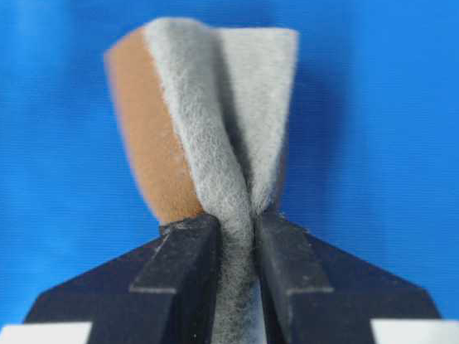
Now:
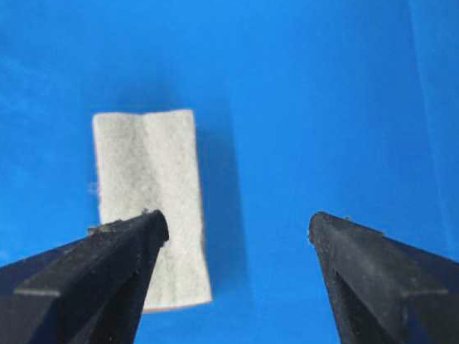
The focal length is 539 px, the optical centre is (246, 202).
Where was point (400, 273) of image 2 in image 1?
on the gripper
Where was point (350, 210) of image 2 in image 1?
out of view
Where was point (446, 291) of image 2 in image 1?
on the gripper
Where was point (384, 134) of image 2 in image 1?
out of view
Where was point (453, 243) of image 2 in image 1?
out of view
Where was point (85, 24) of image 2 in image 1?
out of view
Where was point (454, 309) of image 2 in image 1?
on the gripper
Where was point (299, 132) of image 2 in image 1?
out of view
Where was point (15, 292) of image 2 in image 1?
on the gripper
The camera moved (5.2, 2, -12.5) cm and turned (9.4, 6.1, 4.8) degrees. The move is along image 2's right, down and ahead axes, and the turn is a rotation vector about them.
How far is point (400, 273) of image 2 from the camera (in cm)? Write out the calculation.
Match in image 1: it moves with the camera, so can't triangulate
Depth by eye ~ 8.7 cm
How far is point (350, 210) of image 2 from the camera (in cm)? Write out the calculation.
Match in image 1: out of view, so can't triangulate
Depth by eye ~ 33.0 cm
